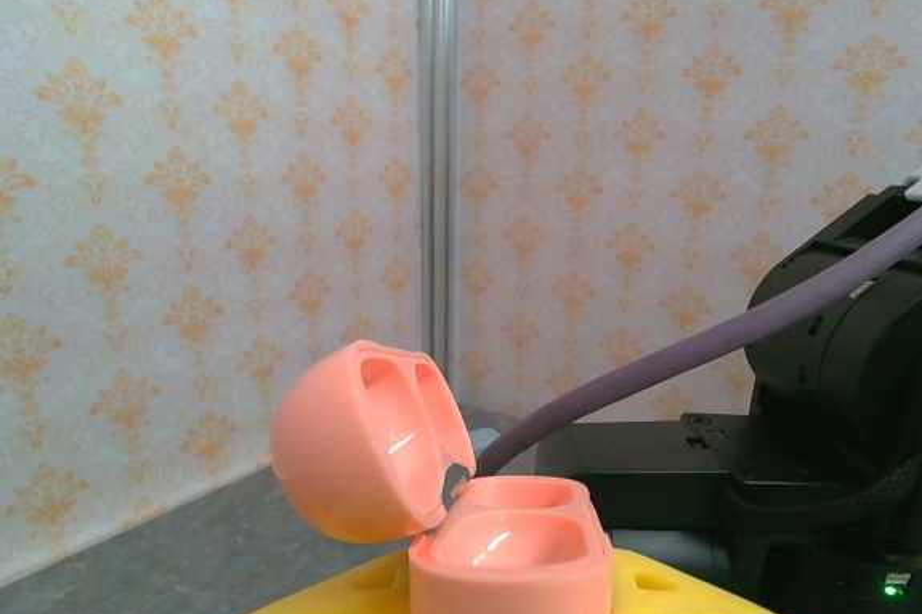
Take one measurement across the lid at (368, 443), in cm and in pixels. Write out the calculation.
Physical size ≈ 2.0 cm
Endpoints: (329, 357), (411, 535)
Apparent size = √((411 - 329)² + (535 - 357)²) = 196 px
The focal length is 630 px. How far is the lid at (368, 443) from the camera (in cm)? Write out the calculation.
Depth = focal length · physical size / apparent size = 630 · 2.0 / 196 = 6.4 cm
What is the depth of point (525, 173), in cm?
78.0
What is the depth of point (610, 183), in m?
0.727
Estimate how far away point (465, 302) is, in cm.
87.0
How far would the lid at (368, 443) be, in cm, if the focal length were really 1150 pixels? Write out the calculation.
Depth = focal length · physical size / apparent size = 1150 · 2.0 / 196 = 11.7 cm
